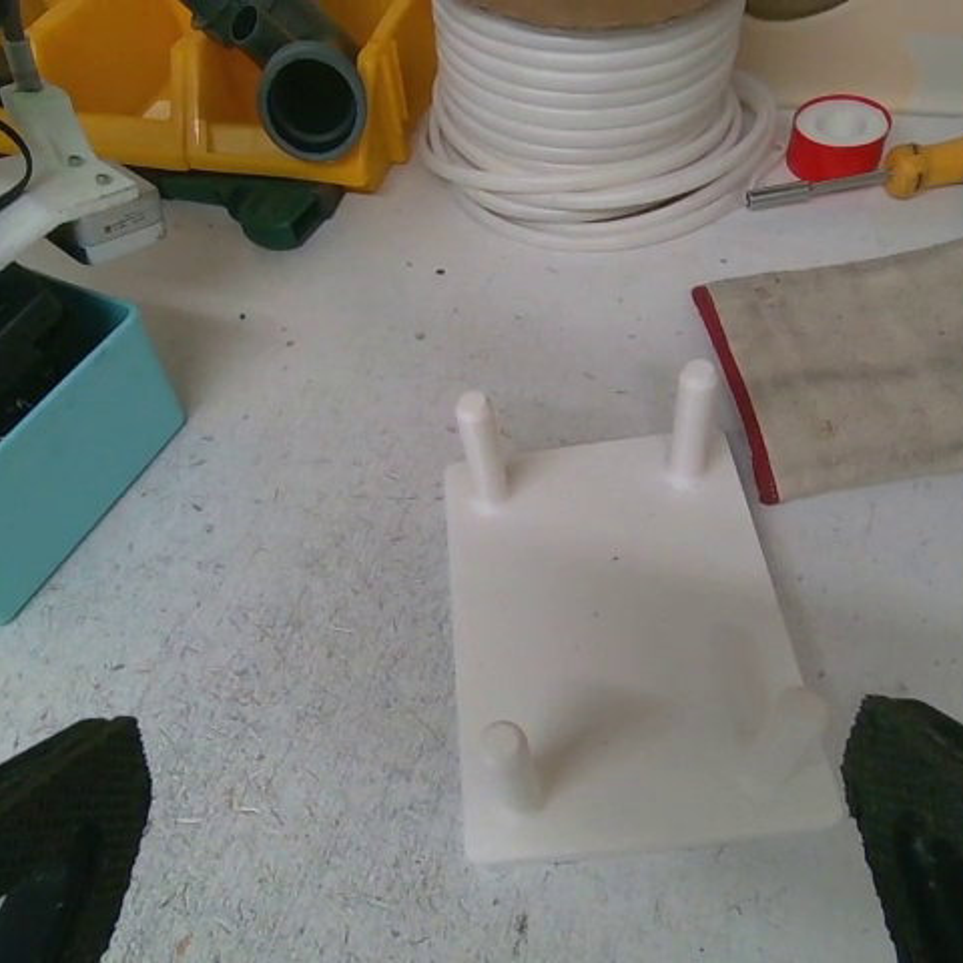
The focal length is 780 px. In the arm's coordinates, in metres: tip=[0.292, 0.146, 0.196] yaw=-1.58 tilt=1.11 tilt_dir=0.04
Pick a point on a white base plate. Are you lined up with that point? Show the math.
White base plate: pixel (620, 630)
Going straight down, the gripper lands at: (546, 931)
Offset right in the image ≈ 0.032 m
Offset up in the image ≈ 0.094 m
Image right, in the arm's axes = (cos(yaw), sin(yaw)) = (cos(-1.58), sin(-1.58)) = (-0.009, -1.000)
Image up, in the arm's axes = (-sin(yaw), cos(yaw)) = (1.000, -0.009)
Move = offset right * image right + offset up * image up = 0.032 * (-0.009, -1.000) + 0.094 * (1.000, -0.009) = (0.094, -0.033) m
Target = tip + move = (0.292, 0.146) + (0.094, -0.033) = (0.386, 0.113) m
Length of the move = sqrt(0.094^2 + (-0.033)^2) = 0.100 m
Lined up (within 0.02 m)? 0.100 >= 0.02, so no
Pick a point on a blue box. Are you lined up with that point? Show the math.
Blue box: pixel (13, 516)
Going straight down, the gripper lands at: (546, 931)
Offset right in the image ≈ -0.207 m
Offset up in the image ≈ 0.141 m
Image right, in the arm's axes = (cos(yaw), sin(yaw)) = (cos(-1.58), sin(-1.58)) = (-0.009, -1.000)
Image up, in the arm's axes = (-sin(yaw), cos(yaw)) = (1.000, -0.009)
Move = offset right * image right + offset up * image up = -0.207 * (-0.009, -1.000) + 0.141 * (1.000, -0.009) = (0.143, 0.206) m
Target = tip + move = (0.292, 0.146) + (0.143, 0.206) = (0.435, 0.352) m
Length of the move = sqrt(0.143^2 + 0.206^2) = 0.251 m
Lined up (within 0.02 m)? 0.251 >= 0.02, so no
